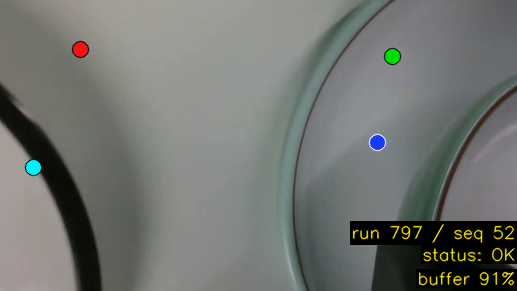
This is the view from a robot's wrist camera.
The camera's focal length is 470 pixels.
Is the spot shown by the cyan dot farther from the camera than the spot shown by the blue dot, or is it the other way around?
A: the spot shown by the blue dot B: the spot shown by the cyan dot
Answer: A
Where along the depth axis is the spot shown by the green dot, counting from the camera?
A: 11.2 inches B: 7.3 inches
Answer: B
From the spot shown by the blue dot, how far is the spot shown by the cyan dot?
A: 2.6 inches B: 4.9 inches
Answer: B
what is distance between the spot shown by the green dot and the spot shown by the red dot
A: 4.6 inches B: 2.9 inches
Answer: A
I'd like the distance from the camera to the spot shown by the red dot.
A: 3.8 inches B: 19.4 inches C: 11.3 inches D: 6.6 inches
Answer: D
